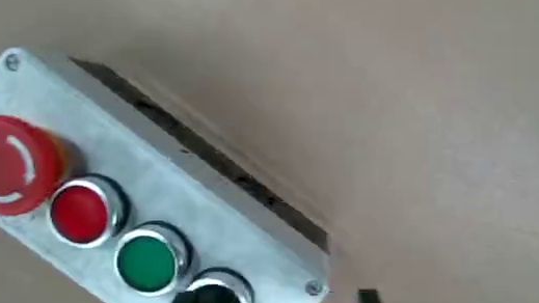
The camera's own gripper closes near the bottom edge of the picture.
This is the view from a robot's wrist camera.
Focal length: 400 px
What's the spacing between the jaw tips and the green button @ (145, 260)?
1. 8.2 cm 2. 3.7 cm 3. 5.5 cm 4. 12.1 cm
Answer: 3
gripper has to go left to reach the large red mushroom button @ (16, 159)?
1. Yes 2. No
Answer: 1
